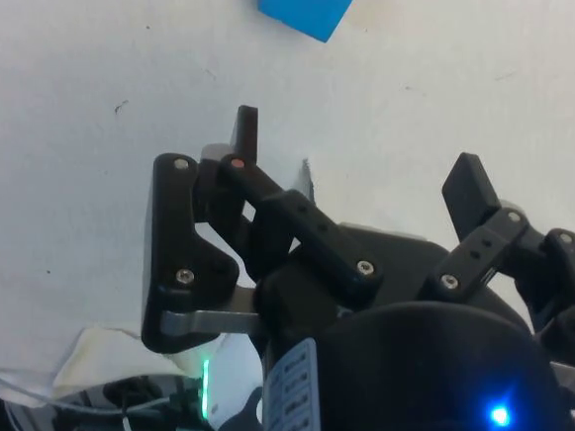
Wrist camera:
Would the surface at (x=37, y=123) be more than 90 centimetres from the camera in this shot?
no
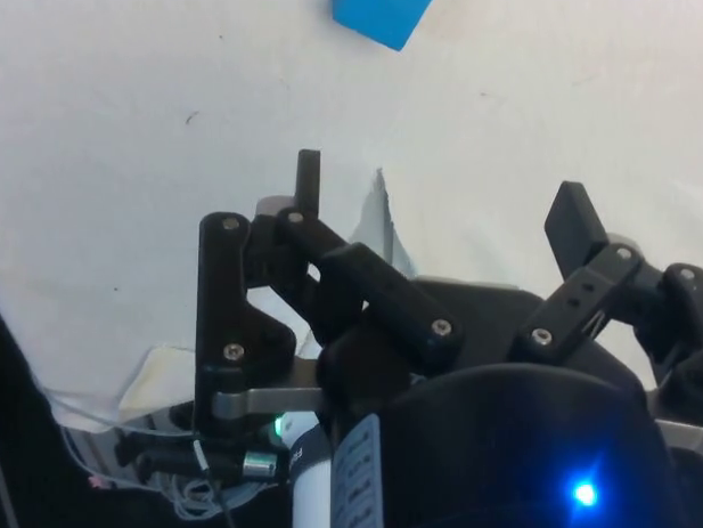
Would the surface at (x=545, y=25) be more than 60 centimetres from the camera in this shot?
no
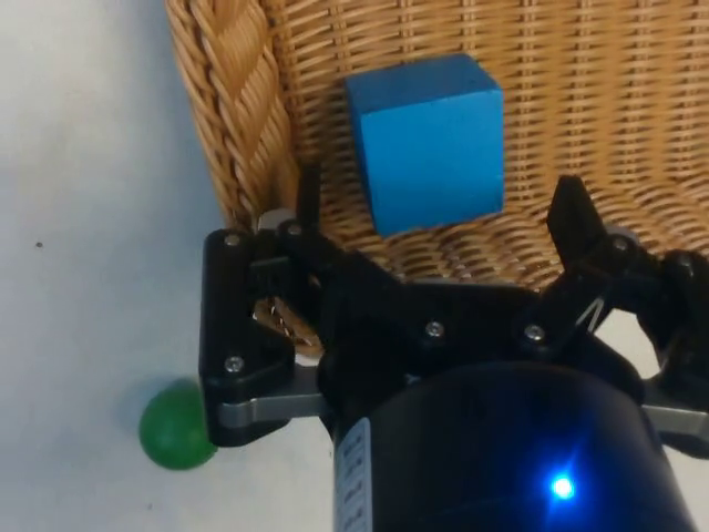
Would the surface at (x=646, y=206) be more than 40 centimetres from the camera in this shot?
no
